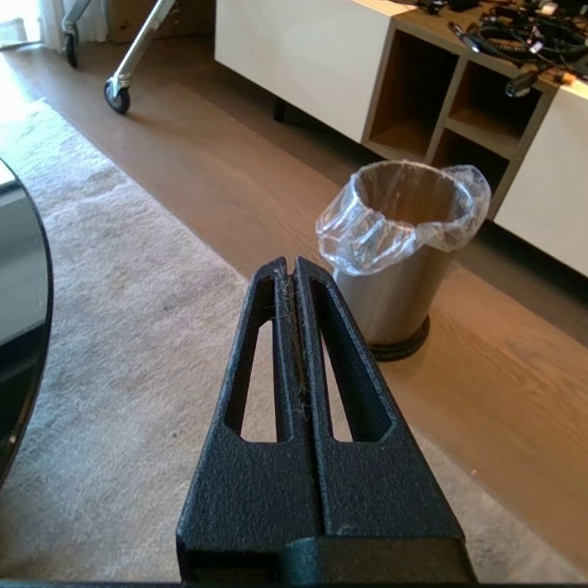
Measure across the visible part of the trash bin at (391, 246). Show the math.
Real size ≈ 22.6 cm
Edges: (323, 212), (444, 272)
Size in pixels = √((444 - 323)² + (272 - 212)²) = 135 px
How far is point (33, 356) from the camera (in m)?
0.449
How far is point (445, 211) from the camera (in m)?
0.935
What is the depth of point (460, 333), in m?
1.093
